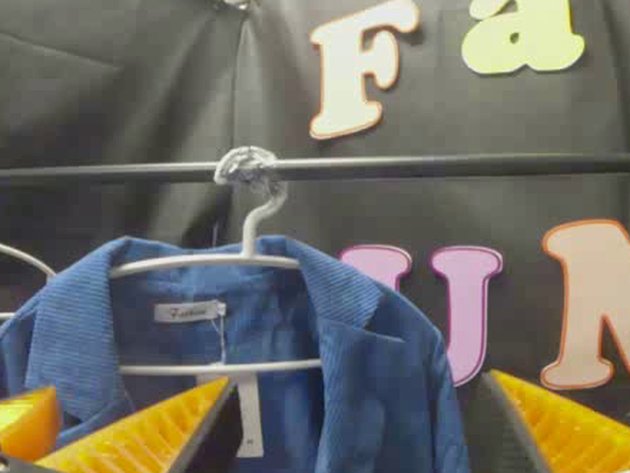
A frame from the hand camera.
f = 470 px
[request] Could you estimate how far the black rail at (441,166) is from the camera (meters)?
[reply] 0.322 meters
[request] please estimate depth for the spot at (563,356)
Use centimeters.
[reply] 60.6 centimeters
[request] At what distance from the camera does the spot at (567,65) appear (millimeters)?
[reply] 659 millimeters
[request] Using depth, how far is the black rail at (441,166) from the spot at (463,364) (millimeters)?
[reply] 503 millimeters
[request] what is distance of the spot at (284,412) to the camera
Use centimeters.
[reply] 33.0 centimeters
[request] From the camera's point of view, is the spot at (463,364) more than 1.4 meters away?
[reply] No
